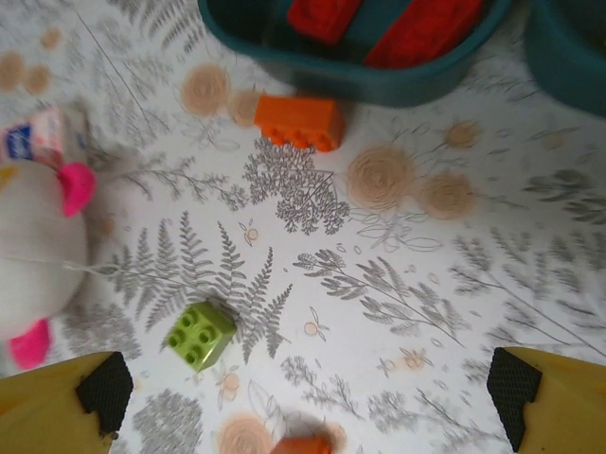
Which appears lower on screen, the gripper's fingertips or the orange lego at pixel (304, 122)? the gripper's fingertips
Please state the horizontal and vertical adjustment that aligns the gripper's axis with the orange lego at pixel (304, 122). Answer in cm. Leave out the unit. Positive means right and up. -0.1, 3.6
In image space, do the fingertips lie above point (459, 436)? yes
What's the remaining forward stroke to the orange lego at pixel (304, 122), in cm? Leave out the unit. 15.1
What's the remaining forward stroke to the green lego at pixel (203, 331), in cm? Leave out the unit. 11.2
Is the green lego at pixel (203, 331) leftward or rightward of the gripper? left
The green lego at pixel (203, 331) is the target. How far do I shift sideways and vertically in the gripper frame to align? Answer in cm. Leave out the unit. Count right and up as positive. -6.5, -8.5
